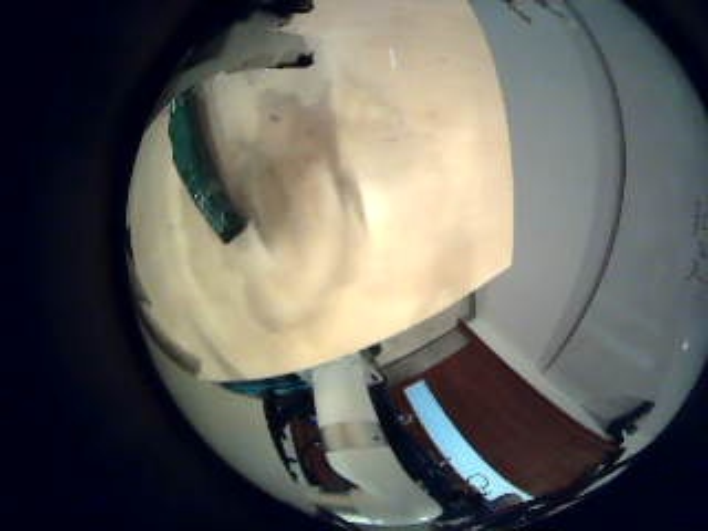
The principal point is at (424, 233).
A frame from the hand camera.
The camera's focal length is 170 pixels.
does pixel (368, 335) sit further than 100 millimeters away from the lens yes
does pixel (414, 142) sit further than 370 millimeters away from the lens no
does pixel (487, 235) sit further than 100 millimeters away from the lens yes
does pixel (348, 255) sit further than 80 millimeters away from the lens yes
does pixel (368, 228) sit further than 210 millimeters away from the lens no
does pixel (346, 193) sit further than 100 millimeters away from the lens yes
